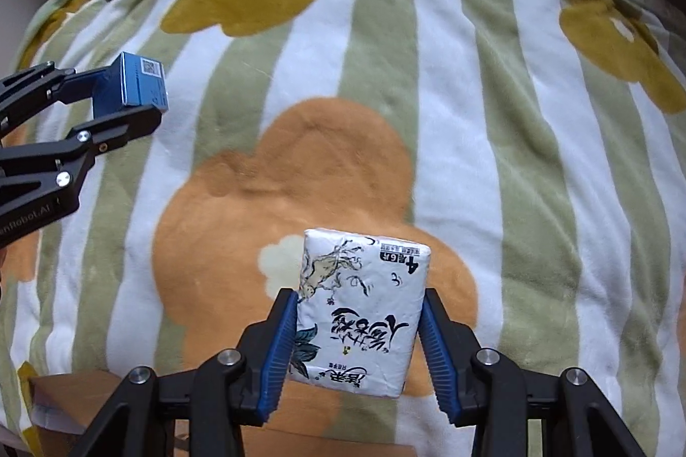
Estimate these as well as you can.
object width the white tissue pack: 4.3 cm
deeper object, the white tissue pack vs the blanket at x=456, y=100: the blanket
